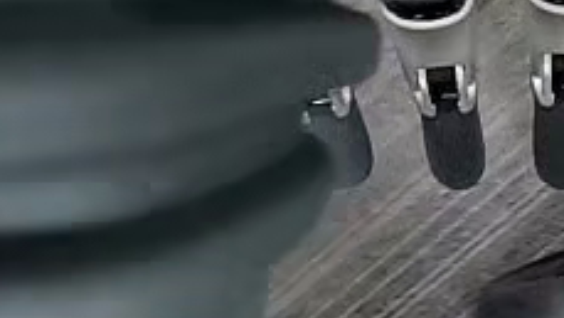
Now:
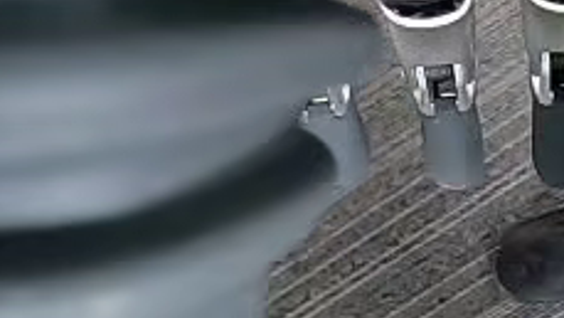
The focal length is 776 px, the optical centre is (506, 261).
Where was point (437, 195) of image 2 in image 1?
[415, 262]
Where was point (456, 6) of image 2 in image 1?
on the gripper
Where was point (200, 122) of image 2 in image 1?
on the gripper
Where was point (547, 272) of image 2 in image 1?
out of view
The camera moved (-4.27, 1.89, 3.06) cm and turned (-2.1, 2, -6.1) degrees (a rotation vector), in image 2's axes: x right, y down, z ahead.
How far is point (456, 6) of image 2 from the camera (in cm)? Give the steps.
Match in image 1: it moves with the camera, so can't triangulate
Estimated depth ≈ 14.8 cm
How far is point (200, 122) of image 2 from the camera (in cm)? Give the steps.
Match in image 1: it moves with the camera, so can't triangulate
Estimated depth ≈ 4.9 cm
